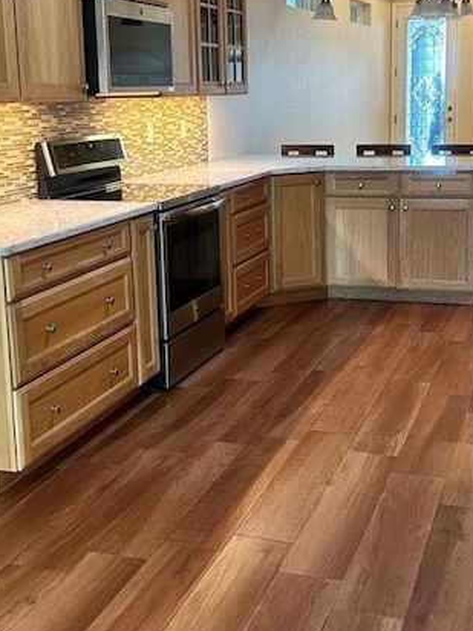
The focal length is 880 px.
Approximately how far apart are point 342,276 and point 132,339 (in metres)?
2.22

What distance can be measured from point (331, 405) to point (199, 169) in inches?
79.3

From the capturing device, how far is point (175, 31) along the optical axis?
4.62 metres

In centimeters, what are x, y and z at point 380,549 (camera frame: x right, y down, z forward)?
(44, 70, 273)

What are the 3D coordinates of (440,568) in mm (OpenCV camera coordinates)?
(594, 732, 2618)

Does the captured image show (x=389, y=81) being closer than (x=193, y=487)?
No

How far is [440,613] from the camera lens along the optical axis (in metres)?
2.41

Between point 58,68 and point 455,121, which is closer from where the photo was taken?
point 58,68

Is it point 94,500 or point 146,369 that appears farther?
point 146,369

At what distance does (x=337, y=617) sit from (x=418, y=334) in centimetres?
270

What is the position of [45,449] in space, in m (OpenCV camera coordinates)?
(-0.67, 0.46, 3.17)

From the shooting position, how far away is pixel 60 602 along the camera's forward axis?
2.50 meters

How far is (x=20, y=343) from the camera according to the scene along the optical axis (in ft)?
9.80

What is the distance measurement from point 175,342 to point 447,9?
317cm

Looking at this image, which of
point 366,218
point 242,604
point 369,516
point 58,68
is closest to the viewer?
point 242,604

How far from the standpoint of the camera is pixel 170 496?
3.10 meters

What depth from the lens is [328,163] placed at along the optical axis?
18.3 feet

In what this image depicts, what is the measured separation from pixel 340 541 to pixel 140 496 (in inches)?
28.8

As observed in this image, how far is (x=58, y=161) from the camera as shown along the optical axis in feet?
13.1

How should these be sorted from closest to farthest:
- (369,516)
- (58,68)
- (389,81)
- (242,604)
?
(242,604) < (369,516) < (58,68) < (389,81)

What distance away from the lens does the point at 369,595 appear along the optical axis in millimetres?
2498

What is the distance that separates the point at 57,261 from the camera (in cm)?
315

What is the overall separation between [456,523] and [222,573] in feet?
2.58
